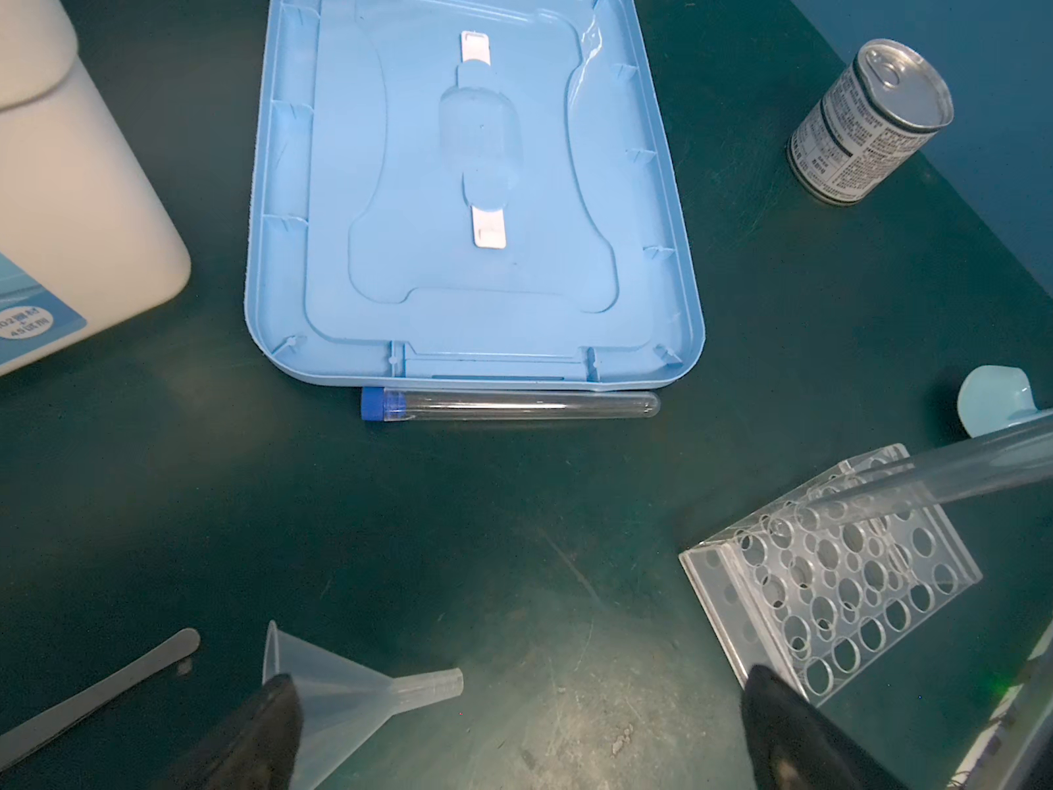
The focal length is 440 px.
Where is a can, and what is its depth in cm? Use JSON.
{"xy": [872, 124], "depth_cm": 28.8}
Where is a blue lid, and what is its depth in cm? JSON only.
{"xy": [475, 172], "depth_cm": 27.1}
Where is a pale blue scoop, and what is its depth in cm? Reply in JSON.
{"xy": [995, 403], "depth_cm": 30.8}
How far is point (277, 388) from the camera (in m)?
0.215
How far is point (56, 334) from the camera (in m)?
0.182
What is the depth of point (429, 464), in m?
0.220
